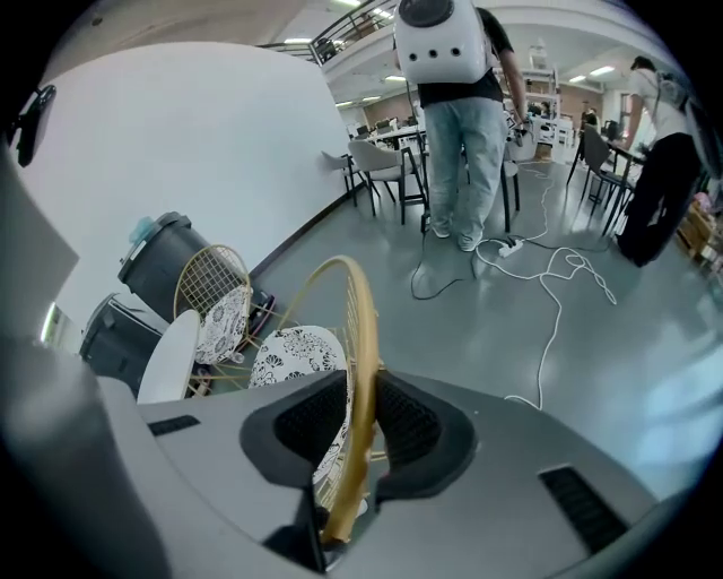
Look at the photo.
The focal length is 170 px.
The distance separating the surface at (x=403, y=361) and the surface at (x=425, y=258) is roughly 69.4cm.
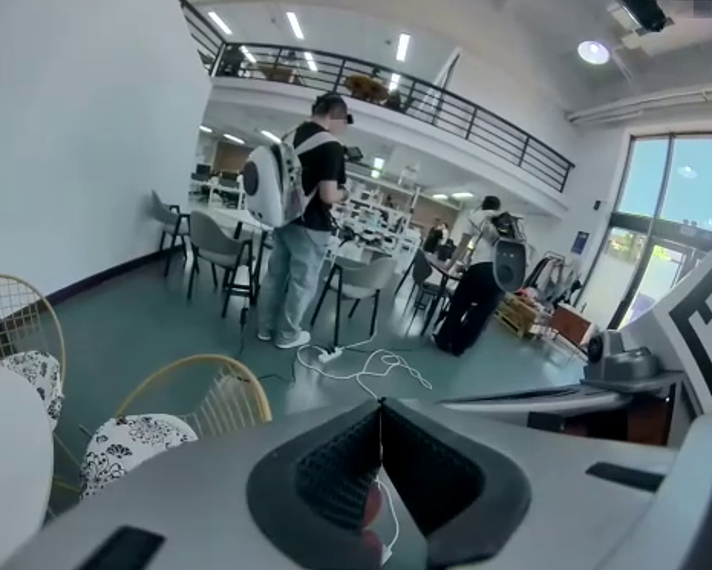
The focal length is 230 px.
The distance separating the backpack seen at (x=265, y=186) and the surface at (x=294, y=181) is roughly 15.6cm.
